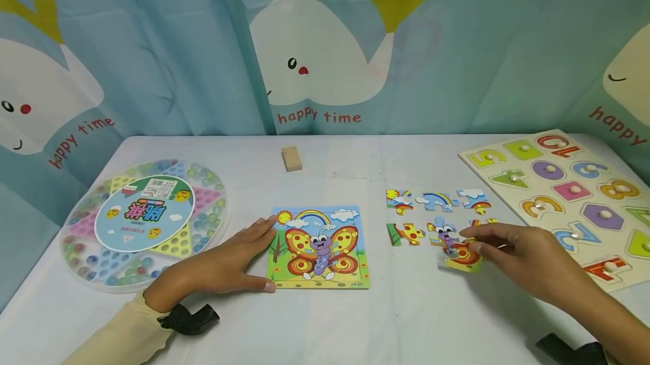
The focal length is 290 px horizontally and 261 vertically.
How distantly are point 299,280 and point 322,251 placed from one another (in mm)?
60

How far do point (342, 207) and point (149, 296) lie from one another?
12.18 inches

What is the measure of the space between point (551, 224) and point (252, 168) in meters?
0.503

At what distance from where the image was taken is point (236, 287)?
36.9 centimetres

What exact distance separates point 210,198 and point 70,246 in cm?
23.4

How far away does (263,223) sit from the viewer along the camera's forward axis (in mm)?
460

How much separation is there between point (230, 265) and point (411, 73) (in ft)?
1.444

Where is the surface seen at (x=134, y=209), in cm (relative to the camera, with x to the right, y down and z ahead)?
(-33.1, 5.4, 46.8)

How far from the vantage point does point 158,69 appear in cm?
49.1

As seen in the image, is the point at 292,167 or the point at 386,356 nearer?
the point at 386,356

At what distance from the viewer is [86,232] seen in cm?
44.7

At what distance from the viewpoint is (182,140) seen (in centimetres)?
59.8

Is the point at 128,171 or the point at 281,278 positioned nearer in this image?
the point at 281,278

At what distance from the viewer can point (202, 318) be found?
0.346 metres

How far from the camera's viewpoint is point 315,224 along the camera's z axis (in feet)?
1.572

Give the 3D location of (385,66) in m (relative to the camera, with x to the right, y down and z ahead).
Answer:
(0.098, -0.211, 0.479)

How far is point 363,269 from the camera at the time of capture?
16.73 inches

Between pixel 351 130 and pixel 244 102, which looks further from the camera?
pixel 351 130

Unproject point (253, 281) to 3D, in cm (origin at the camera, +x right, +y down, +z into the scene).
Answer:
(-9.7, 15.1, 38.7)

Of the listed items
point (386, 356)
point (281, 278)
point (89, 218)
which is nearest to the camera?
point (386, 356)

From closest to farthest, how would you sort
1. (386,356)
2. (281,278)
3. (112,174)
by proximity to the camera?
(386,356) < (281,278) < (112,174)

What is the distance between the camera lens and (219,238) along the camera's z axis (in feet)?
1.455

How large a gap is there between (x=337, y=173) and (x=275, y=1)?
32.3 cm
